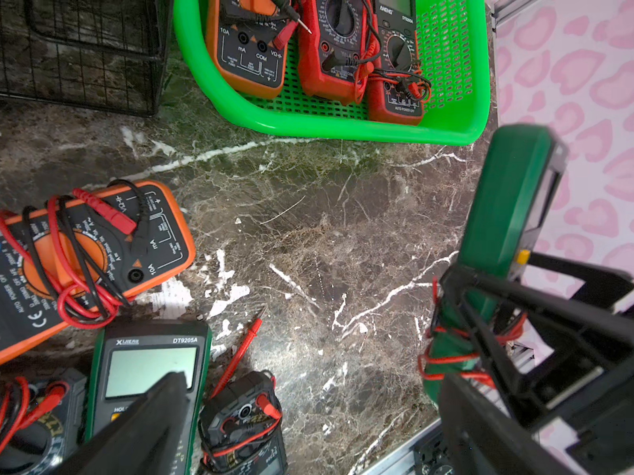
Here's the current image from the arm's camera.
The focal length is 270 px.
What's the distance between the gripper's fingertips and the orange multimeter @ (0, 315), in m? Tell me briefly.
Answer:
The distance separating the orange multimeter @ (0, 315) from the fingertips is 0.209 m.
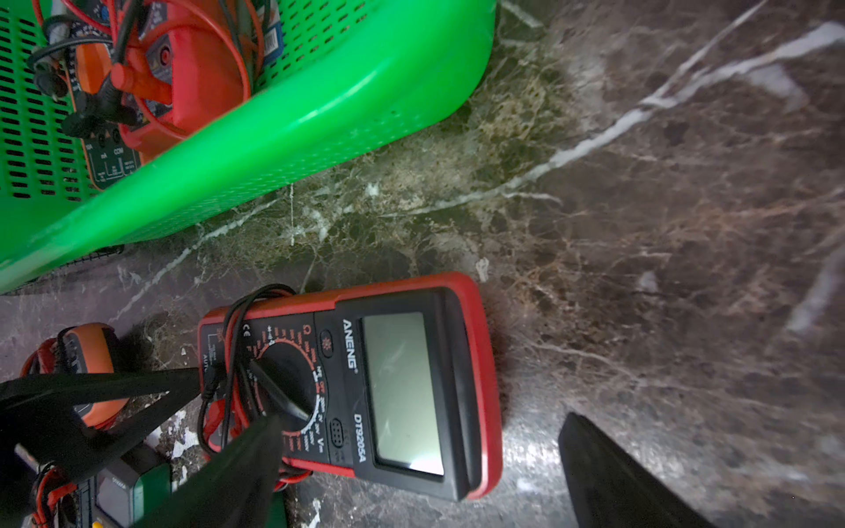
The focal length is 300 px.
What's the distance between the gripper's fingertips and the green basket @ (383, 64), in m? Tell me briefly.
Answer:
The distance separating the green basket @ (383, 64) from the fingertips is 0.096 m.
